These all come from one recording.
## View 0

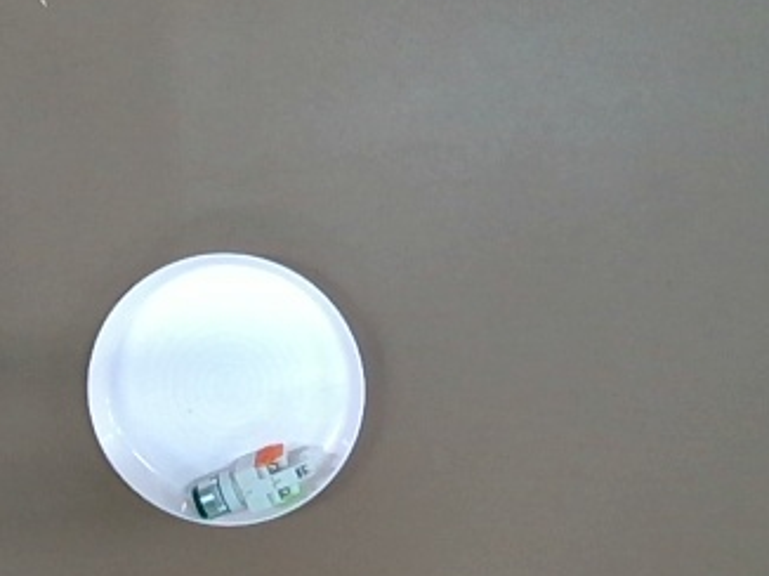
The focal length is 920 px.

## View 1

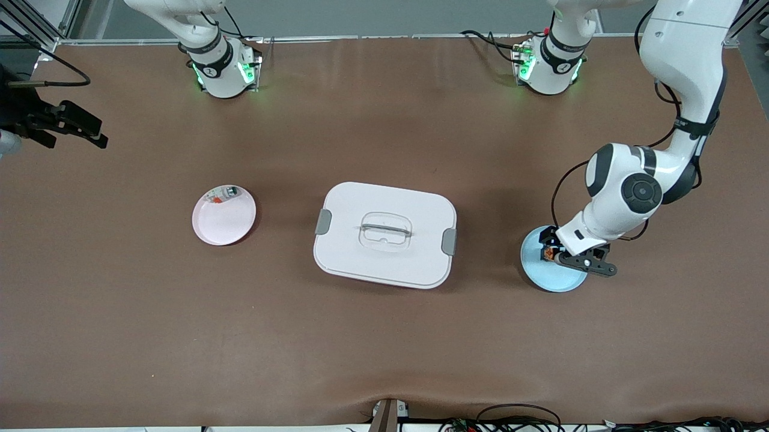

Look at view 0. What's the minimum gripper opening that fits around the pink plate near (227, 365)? Around 18.4 cm across.
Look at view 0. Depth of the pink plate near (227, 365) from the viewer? It's 61.6 cm away.
